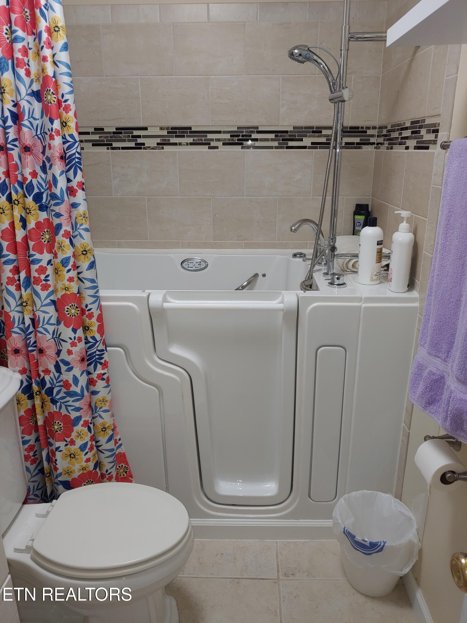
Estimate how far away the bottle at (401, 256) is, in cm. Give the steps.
Opposite edges: (406, 210), (396, 292)
Real size ≈ 28.1 cm
Size in pixels = √((406 − 396)² + (292 − 210)²) = 83 px
Focal length ≈ 450 px
Depth = focal length × real size ÷ size in pixels = 450 × 28.1 ÷ 83 = 152.3 cm
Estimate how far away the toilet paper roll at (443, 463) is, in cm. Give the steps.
Opposite edges: (423, 442), (448, 488)
Real size ≈ 13.7 cm
Size in pixels = √((448 − 423)² + (488 − 442)²) = 52 px
Depth = focal length × real size ÷ size in pixels = 450 × 13.7 ÷ 52 = 118.6 cm
